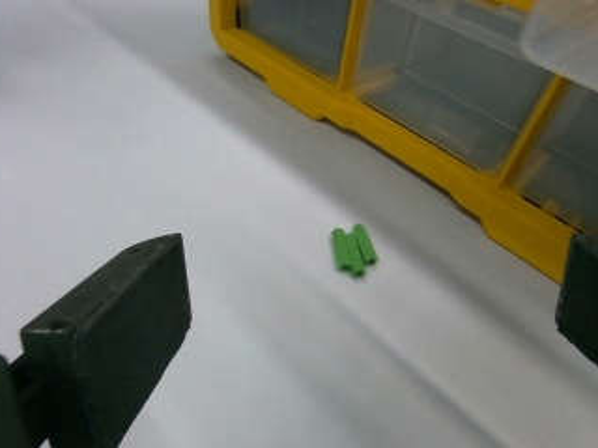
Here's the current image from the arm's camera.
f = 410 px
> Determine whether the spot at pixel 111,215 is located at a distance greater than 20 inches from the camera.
No
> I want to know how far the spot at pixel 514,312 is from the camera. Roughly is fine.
Around 7 inches.
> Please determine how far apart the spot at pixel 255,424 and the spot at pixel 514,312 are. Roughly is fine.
That's roughly 5 inches.
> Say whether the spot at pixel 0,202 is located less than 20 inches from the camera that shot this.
Yes
